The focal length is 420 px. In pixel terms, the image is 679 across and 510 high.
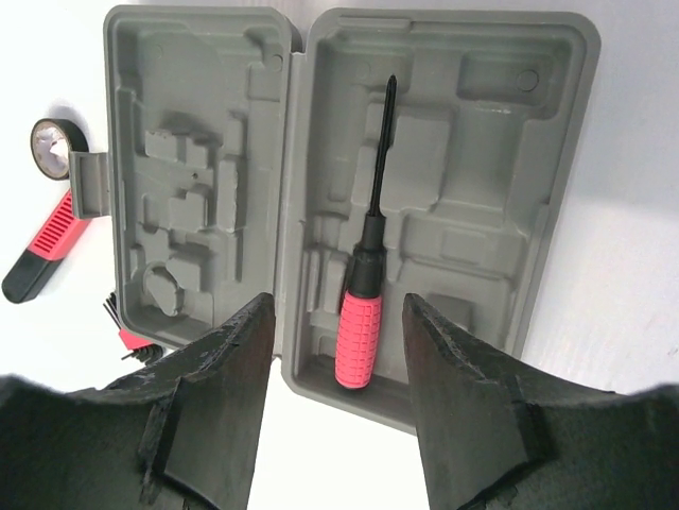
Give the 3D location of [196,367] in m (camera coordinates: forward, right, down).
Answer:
(0.083, -0.029, 0.022)

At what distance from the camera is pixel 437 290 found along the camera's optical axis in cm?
21.3

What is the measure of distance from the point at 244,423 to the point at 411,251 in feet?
0.440

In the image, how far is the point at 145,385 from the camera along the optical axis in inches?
2.79

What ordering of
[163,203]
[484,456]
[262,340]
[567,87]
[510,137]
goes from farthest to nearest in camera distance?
[163,203], [510,137], [567,87], [262,340], [484,456]

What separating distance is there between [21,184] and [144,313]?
15.5 cm

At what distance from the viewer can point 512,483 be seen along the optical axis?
62 millimetres

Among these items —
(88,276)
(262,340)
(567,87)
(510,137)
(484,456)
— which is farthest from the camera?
(88,276)

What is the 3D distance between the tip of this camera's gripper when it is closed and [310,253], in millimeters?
75

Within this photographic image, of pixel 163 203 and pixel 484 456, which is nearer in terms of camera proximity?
pixel 484 456

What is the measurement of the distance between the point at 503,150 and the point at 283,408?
0.209 m

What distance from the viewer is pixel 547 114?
6.68 inches

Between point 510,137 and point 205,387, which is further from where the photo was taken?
point 510,137

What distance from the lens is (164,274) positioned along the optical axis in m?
0.276

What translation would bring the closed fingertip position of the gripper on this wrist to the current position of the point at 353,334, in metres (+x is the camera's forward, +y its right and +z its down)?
(0.067, 0.008, 0.025)

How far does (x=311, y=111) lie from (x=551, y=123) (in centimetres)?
10.7

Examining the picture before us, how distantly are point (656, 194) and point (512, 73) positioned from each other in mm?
80

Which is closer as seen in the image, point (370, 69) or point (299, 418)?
point (370, 69)

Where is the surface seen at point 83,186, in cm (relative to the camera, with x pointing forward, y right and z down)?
(24.9, -15.8, -4.1)

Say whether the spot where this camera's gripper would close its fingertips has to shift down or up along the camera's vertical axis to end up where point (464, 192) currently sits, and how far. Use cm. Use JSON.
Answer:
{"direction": "up", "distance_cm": 4.6}

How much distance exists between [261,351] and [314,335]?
0.126 meters

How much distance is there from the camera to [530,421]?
5.0 centimetres

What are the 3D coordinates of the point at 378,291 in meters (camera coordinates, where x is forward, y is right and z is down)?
(0.215, 0.018, 0.019)

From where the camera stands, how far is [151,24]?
0.235 metres

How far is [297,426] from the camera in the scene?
0.277 metres

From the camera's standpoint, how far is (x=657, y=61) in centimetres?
16.5

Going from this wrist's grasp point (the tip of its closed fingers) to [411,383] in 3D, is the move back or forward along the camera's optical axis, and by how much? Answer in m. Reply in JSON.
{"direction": "back", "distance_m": 0.021}
